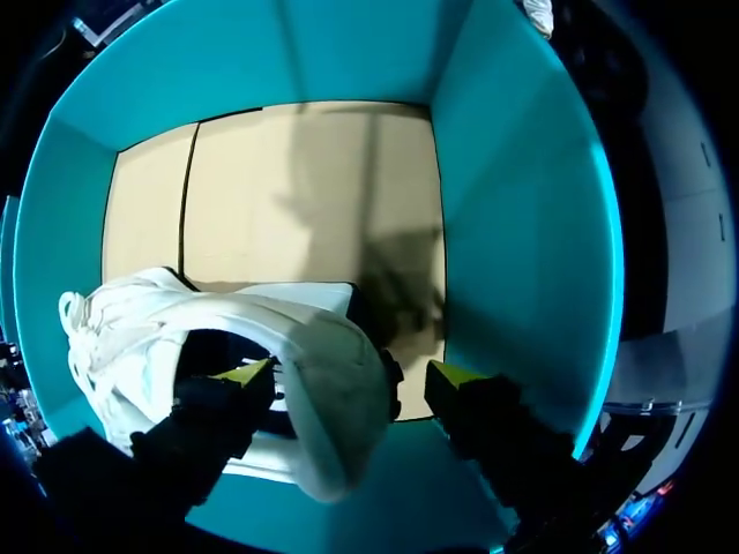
- What's the camera depth reading for the shoebox near 514,232?
- 9.3 centimeters
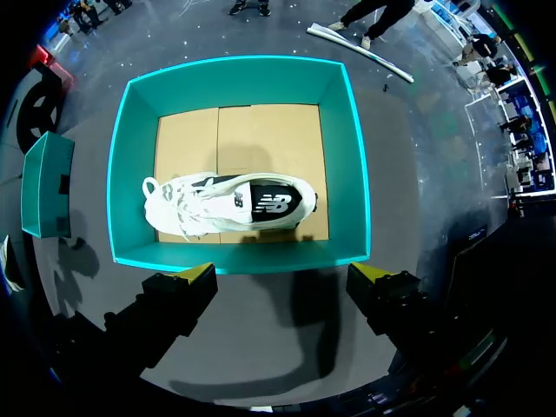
- What's the camera depth reading for the boxed white shoe near 230,208?
- 23.7 centimeters
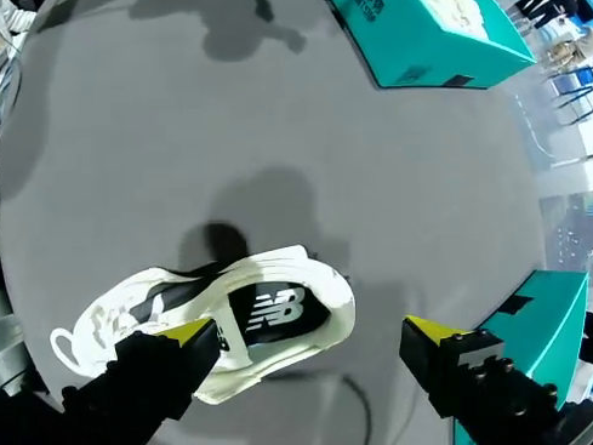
- What's the camera depth reading for the shoe near 267,309?
- 21.8 centimeters
